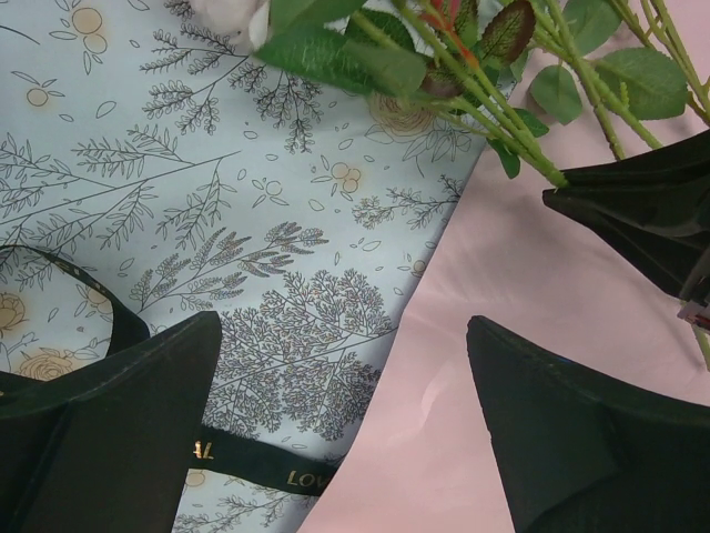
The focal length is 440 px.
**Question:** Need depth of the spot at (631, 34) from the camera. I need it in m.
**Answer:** 0.252 meters

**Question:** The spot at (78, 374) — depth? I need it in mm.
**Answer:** 89 millimeters

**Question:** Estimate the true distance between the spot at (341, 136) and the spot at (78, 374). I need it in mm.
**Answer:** 179 millimeters

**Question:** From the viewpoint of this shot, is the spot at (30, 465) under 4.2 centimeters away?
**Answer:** no

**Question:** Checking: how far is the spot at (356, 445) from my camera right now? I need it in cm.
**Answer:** 25.7 centimeters

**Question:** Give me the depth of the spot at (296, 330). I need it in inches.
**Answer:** 9.8 inches

